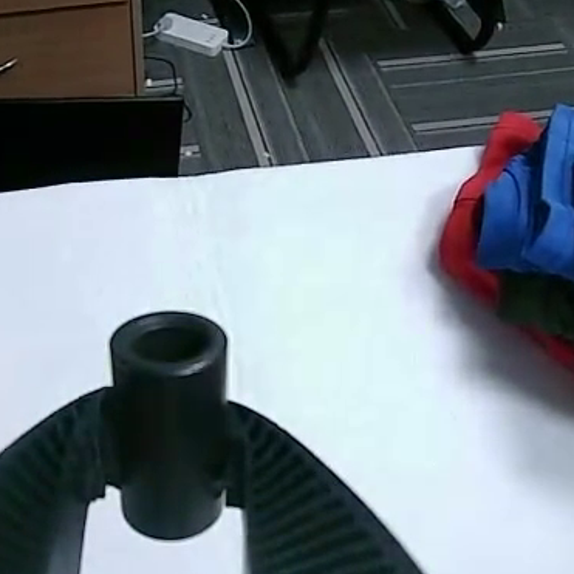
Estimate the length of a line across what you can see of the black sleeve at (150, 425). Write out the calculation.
Real span: about 2.2 cm
Endpoints: (108, 428), (229, 422)
Span in the image = sqrt((229 - 108)^2 + (428 - 422)^2) = 121 px
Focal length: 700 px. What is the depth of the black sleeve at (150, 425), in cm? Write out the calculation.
Distance from the camera = focal length * real span / span in the image = 700 * 2.2 / 121 = 12.7 cm
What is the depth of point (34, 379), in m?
0.334
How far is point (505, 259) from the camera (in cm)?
33.4
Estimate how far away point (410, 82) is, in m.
1.597
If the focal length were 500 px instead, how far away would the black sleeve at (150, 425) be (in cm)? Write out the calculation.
Distance from the camera = focal length * real span / span in the image = 500 * 2.2 / 121 = 9.1 cm
